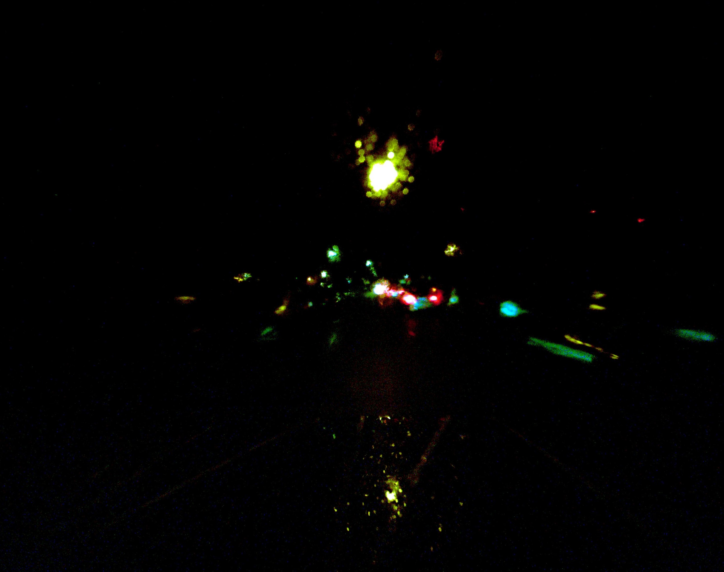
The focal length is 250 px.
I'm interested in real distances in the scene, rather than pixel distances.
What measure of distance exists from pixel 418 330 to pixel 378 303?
1306cm

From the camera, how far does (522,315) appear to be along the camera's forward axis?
9.72 meters

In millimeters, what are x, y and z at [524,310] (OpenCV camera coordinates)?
(6130, 830, 9677)

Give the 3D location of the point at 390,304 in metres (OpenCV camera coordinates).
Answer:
(2.05, 1.23, 19.51)

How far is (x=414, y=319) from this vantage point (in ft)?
36.7

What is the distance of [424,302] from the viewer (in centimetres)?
1288

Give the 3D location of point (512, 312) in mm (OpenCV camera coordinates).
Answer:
(5709, 890, 9731)

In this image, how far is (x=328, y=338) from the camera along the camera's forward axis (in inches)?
327

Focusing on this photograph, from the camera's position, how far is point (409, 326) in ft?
31.6

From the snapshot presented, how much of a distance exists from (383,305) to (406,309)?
3048 millimetres

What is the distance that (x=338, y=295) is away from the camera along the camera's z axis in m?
18.6

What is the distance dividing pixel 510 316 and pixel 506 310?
10.8 inches

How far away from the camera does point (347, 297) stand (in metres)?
31.0

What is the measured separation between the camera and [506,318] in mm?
10175

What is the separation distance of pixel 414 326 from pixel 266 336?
17.9 feet

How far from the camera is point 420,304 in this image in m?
12.8
